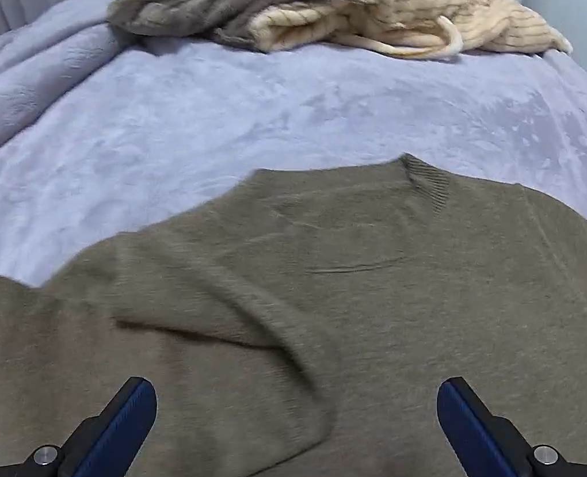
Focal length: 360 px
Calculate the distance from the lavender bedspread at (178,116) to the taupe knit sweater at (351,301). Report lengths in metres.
~0.247 metres
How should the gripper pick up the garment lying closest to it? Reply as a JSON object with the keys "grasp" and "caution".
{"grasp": "pinch a raised fold of the fabric between the fingers", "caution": "lift slowly so the fabric does not stretch or snag"}
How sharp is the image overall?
Slightly soft and blurry
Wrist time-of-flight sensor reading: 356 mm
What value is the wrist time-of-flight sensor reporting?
356 mm
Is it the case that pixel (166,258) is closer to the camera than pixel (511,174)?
yep
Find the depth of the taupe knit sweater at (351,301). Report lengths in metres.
~0.209 metres
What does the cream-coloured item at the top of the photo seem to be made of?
It seems to be made of chunky knitted yarn.
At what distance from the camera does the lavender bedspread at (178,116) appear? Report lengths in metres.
~0.324 metres
